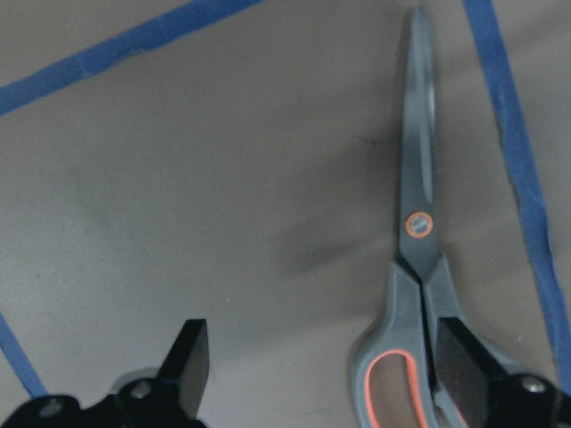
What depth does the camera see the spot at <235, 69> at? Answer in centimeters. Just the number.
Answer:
17.5
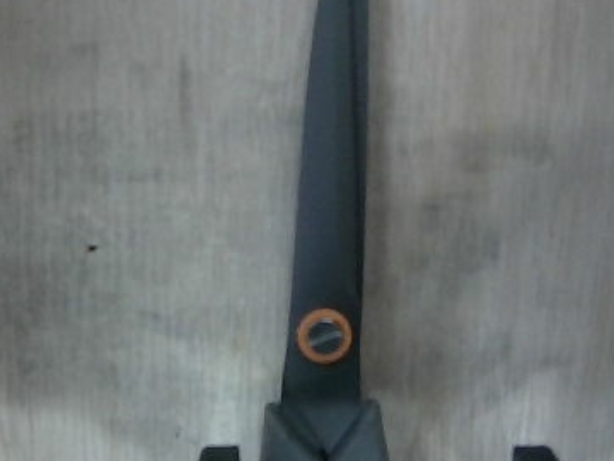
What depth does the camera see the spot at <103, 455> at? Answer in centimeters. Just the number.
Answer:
16.4
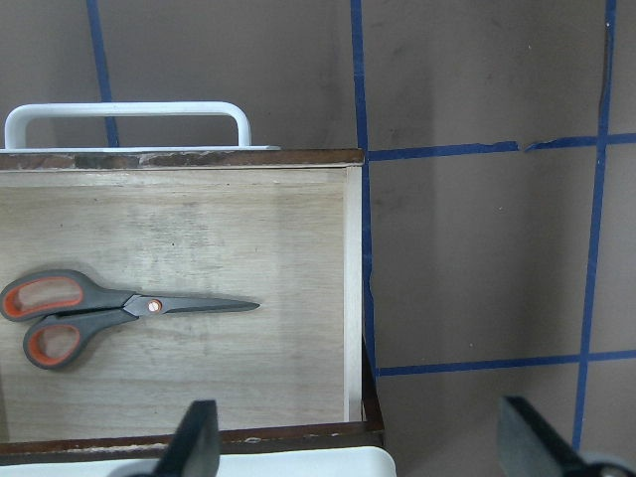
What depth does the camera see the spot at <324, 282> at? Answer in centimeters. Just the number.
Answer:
36.5
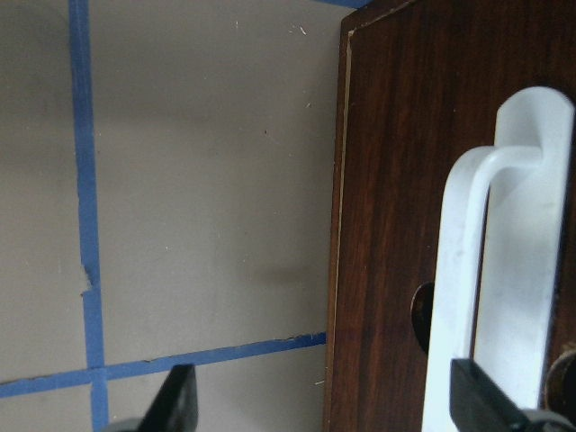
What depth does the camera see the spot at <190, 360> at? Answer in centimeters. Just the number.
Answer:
28.2
